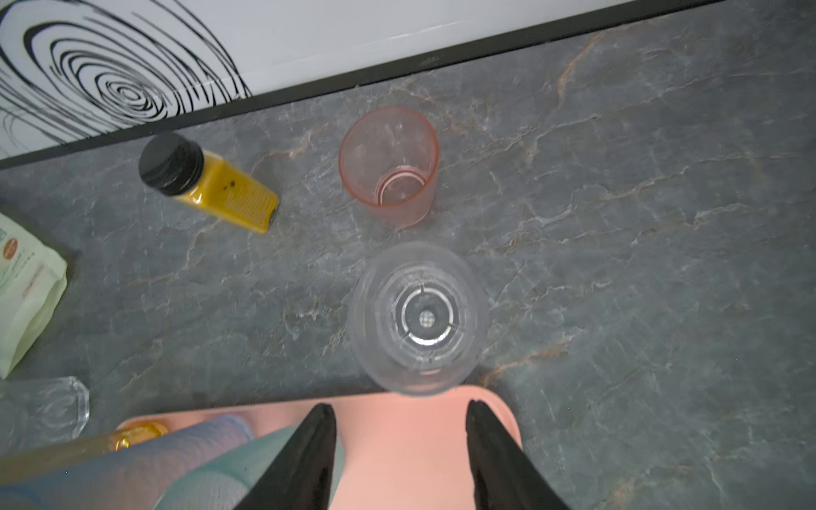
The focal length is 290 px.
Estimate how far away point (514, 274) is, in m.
0.25
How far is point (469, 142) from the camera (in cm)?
27.9
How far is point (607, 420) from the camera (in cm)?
21.6
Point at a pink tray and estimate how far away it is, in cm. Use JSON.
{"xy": [403, 438], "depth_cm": 23.6}
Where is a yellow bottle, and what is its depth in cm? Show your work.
Location: (191, 174)
Opposite edges: (196, 208), (221, 157)
Apparent size = sqrt((221 - 196)^2 + (208 - 157)^2) = 57 px
Physical size ≈ 4.2 cm
Distance from the camera = focal length * physical size / apparent size = 290 * 4.2 / 57 = 21.4 cm
